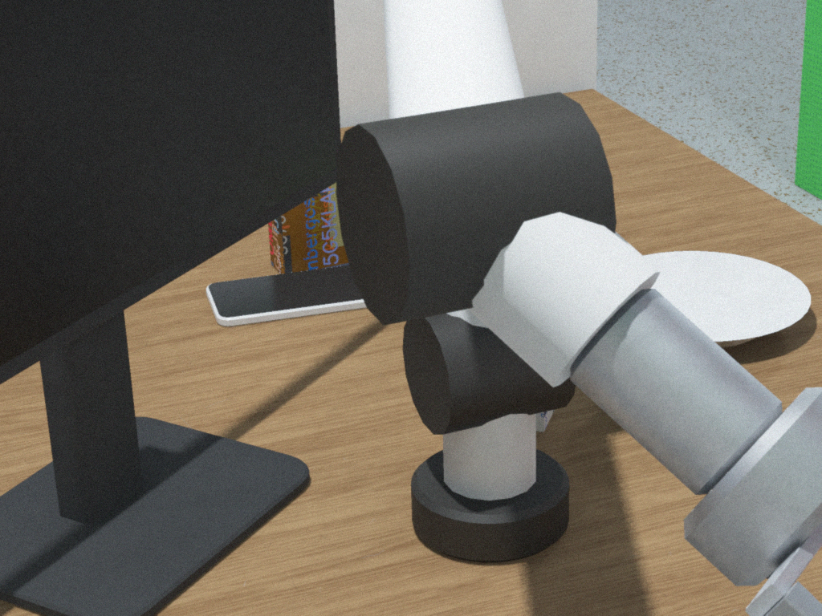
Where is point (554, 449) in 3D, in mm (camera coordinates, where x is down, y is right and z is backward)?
(99, 100, -1225)

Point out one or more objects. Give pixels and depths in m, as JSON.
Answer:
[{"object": "phone", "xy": [284, 296], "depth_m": 1.454}]

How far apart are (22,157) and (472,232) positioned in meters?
0.436

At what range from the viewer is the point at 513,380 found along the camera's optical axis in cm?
105.7

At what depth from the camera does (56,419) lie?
111.0 cm

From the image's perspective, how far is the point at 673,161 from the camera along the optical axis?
1740mm

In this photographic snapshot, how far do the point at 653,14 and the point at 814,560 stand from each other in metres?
3.685

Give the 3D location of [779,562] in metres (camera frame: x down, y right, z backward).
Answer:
(0.090, 0.130, -0.620)

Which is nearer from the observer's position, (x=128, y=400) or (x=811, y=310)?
(x=128, y=400)

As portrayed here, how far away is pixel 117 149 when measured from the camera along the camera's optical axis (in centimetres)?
106.9

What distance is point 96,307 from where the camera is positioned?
1.080m

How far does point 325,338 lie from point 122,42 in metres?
0.403

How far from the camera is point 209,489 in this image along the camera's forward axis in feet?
3.837

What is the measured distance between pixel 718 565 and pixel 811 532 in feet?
0.135

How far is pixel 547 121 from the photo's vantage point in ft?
2.164

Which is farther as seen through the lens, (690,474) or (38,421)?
(38,421)

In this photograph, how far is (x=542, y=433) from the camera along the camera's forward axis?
4.089ft

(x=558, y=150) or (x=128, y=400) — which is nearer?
(x=558, y=150)
